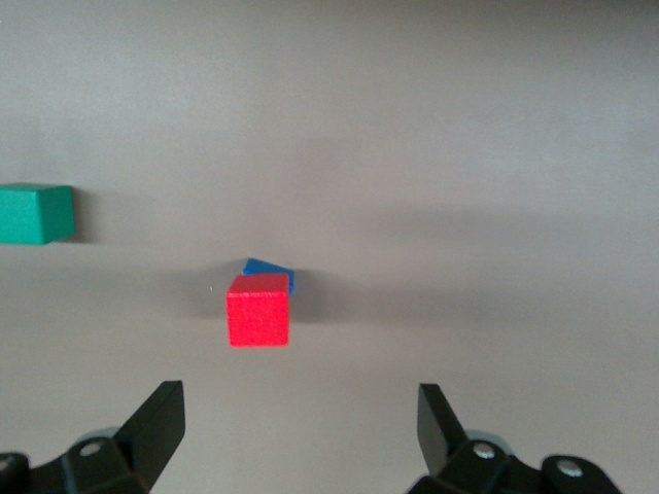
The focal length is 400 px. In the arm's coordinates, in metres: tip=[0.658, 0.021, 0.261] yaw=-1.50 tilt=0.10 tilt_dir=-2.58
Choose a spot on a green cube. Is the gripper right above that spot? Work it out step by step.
Green cube: at (35, 210)
Going straight down, the gripper lands at: (307, 256)
Gap right in the image ≈ -0.233 m
Gap up in the image ≈ 0.058 m
Image right, in the arm's axes = (cos(yaw), sin(yaw)) = (cos(-1.50), sin(-1.50)) = (0.071, -0.997)
Image up, in the arm's axes = (-sin(yaw), cos(yaw)) = (0.997, 0.071)
Move = gap right × image right + gap up × image up = -0.233 × (0.071, -0.997) + 0.058 × (0.997, 0.071) = (0.041, 0.236) m
Target = tip + move = (0.658, 0.021) + (0.041, 0.236) = (0.699, 0.257) m
Distance to move = √(0.041² + 0.236²) = 0.240 m
Lined up (within 0.02 m)? 0.240 ≥ 0.02, so no
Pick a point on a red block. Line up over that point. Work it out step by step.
Red block: at (257, 297)
Going straight down, the gripper lands at: (307, 256)
Gap right in the image ≈ -0.040 m
Gap up in the image ≈ -0.014 m
Image right, in the arm's axes = (cos(yaw), sin(yaw)) = (cos(-1.50), sin(-1.50)) = (0.071, -0.997)
Image up, in the arm's axes = (-sin(yaw), cos(yaw)) = (0.997, 0.071)
Move = gap right × image right + gap up × image up = -0.040 × (0.071, -0.997) + (-0.014) × (0.997, 0.071) = (-0.017, 0.039) m
Target = tip + move = (0.658, 0.021) + (-0.017, 0.039) = (0.641, 0.060) m
Distance to move = √((-0.017)² + 0.039²) = 0.043 m
Lined up before moving (within 0.02 m)? 0.043 ≥ 0.02, so no
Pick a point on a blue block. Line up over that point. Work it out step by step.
Blue block: at (254, 267)
Going straight down, the gripper lands at: (307, 256)
Gap right in the image ≈ -0.053 m
Gap up in the image ≈ -0.007 m
Image right, in the arm's axes = (cos(yaw), sin(yaw)) = (cos(-1.50), sin(-1.50)) = (0.071, -0.997)
Image up, in the arm's axes = (-sin(yaw), cos(yaw)) = (0.997, 0.071)
Move = gap right × image right + gap up × image up = -0.053 × (0.071, -0.997) + (-0.007) × (0.997, 0.071) = (-0.011, 0.052) m
Target = tip + move = (0.658, 0.021) + (-0.011, 0.052) = (0.647, 0.073) m
Distance to move = √((-0.011)² + 0.052²) = 0.053 m
Lined up before moving (within 0.02 m)? 0.053 ≥ 0.02, so no
